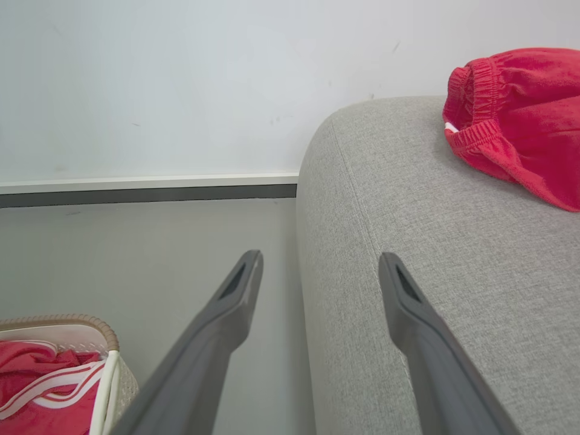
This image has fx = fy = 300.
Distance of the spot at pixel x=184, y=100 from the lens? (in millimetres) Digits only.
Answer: 604
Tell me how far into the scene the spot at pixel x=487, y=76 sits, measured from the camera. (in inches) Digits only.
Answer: 8.7
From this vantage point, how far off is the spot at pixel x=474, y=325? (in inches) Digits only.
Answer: 5.5
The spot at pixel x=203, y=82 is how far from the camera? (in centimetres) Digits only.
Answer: 58.2
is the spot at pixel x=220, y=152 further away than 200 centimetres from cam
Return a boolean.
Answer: False
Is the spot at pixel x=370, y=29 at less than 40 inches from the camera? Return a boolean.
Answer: True
